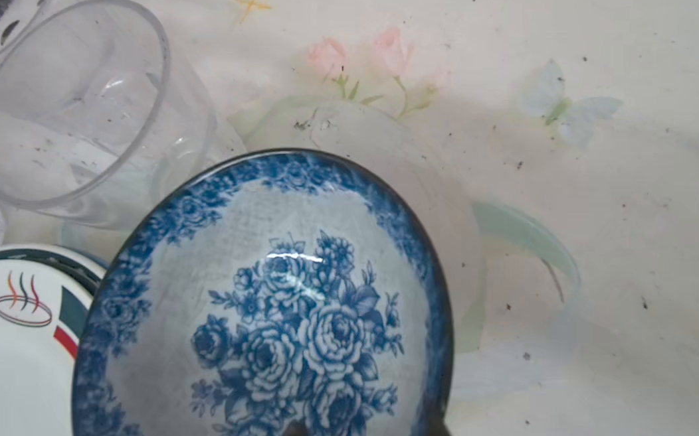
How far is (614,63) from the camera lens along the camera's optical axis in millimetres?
210

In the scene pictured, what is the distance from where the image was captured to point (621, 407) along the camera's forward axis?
172 millimetres

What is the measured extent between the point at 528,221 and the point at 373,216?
0.287 feet

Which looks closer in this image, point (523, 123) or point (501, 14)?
point (523, 123)

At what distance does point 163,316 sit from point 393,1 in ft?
0.648

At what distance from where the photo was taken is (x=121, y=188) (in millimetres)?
159

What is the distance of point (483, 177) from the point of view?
210 millimetres

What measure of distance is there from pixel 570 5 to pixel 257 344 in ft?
0.714

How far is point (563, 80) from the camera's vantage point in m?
0.214

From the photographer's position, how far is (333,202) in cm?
16.0

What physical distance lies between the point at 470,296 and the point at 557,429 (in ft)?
0.185

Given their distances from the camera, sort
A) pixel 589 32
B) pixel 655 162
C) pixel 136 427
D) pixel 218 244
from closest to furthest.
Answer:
1. pixel 136 427
2. pixel 218 244
3. pixel 655 162
4. pixel 589 32

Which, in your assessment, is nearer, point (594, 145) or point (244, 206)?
point (244, 206)

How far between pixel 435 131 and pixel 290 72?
0.093 meters

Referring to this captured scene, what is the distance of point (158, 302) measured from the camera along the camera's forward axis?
16.6cm

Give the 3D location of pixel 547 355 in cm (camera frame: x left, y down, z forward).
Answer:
(-8.1, 5.2, 18.3)

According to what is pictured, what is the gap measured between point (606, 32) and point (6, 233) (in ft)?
1.159

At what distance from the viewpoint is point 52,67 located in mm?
189

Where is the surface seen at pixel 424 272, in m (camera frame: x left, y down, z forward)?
(-0.023, 0.015, 0.134)

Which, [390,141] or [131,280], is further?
[390,141]

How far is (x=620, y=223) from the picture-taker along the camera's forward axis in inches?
7.46

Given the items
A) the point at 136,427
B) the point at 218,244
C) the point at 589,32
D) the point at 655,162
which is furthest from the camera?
the point at 589,32

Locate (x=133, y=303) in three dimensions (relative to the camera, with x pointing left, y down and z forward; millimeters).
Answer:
(75, 28, 161)
